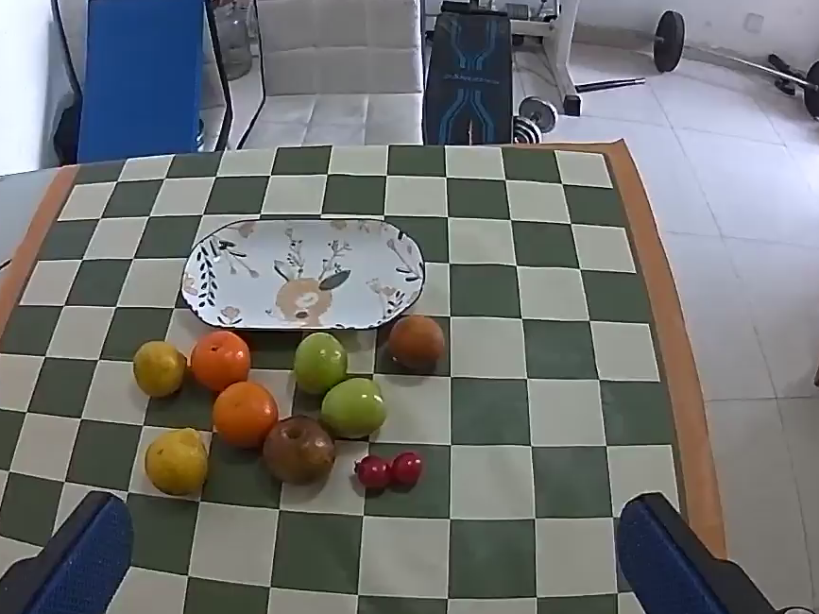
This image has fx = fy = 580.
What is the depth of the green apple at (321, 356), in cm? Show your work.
True size ~ 6.0 cm
Edges: (321, 332), (321, 394)
Size in the image = 394 - 332 = 62 px
Depth = focal length * true size / size in the image = 580 * 6.0 / 62 = 56.1 cm
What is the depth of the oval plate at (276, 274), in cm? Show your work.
True size ~ 27.9 cm
Edges: (183, 273), (424, 273)
Size in the image = 424 - 183 = 241 px
Depth = focal length * true size / size in the image = 580 * 27.9 / 241 = 67.1 cm
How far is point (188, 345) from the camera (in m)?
0.63
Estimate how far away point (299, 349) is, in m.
0.57
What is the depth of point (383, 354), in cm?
61.5
